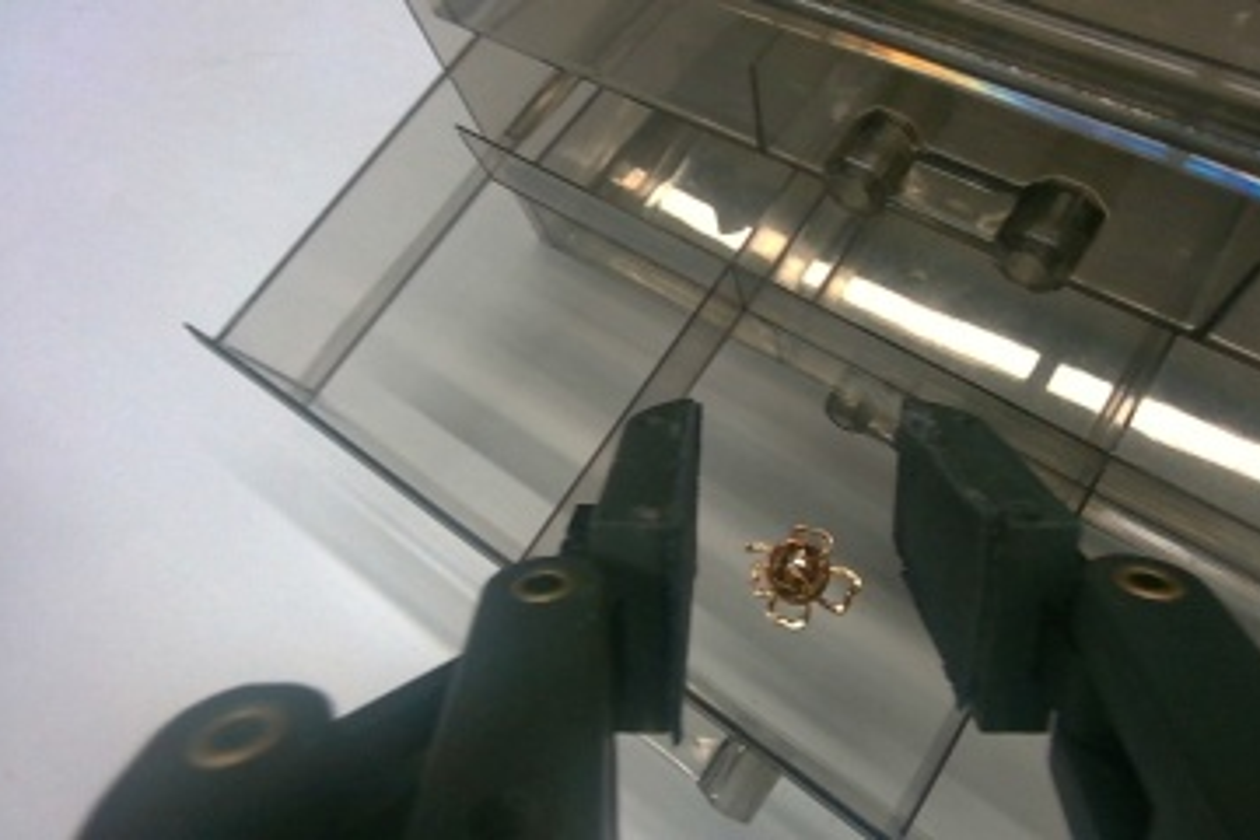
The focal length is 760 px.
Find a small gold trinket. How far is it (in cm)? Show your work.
Pixel: (796, 568)
Edges: (758, 593), (836, 563)
Apparent size = sqrt((836 - 758)^2 + (593 - 563)^2) = 84 px
True size ≈ 1.4 cm
Distance = focal length * true size / apparent size = 760 * 1.4 / 84 = 12.7 cm
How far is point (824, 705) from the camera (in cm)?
15.7
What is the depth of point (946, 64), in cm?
8.7
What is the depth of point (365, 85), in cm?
25.0
